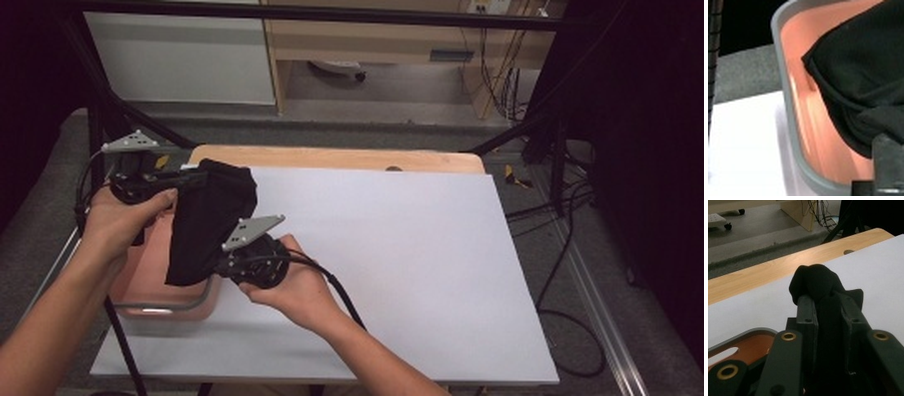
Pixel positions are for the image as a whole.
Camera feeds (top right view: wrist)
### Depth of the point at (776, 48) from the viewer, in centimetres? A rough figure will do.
27 cm

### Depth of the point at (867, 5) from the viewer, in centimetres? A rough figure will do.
32 cm

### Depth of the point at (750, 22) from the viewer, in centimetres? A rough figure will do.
129 cm

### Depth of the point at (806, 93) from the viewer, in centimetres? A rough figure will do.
34 cm

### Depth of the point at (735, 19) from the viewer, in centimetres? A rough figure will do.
128 cm

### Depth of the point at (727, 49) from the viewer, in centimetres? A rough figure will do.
135 cm

